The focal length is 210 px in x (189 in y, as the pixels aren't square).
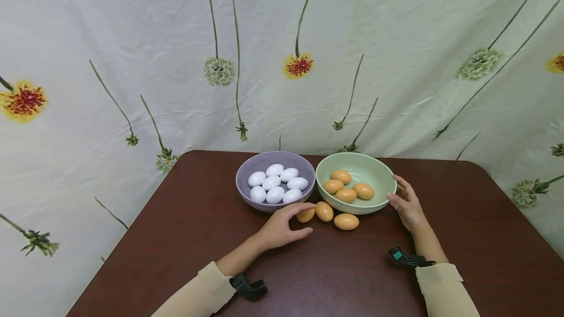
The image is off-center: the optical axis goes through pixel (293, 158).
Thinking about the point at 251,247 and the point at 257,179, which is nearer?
the point at 251,247

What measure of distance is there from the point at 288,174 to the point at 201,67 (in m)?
0.38

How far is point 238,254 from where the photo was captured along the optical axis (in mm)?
393

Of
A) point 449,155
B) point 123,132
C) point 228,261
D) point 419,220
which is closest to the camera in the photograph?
point 228,261

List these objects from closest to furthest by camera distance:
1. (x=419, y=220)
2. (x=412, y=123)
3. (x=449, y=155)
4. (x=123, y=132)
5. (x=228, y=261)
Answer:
(x=228, y=261)
(x=419, y=220)
(x=123, y=132)
(x=412, y=123)
(x=449, y=155)

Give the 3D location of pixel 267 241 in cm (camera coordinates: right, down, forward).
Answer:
(-4.9, 17.4, 40.4)

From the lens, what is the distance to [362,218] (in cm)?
54.1

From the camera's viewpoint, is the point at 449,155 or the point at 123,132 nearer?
the point at 123,132

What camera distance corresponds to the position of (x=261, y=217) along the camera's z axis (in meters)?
0.56

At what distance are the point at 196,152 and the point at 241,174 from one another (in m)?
0.28

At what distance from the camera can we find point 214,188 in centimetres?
64.2

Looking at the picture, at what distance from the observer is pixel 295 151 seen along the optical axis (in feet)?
2.43

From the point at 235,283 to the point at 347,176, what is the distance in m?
0.40

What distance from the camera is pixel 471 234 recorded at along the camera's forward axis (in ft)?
2.06

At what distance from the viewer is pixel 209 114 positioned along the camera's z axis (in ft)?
2.09

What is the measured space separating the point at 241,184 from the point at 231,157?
0.22 m

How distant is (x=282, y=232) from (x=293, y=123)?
1.192 ft

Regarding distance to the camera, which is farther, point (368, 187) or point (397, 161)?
point (397, 161)

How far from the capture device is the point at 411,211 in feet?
1.56

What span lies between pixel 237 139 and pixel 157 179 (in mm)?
287

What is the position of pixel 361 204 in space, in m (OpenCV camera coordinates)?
(0.183, 0.135, 0.569)

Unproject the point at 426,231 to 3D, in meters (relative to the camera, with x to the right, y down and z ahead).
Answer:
(0.287, 0.173, 0.457)

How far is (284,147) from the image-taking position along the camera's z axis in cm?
72.2
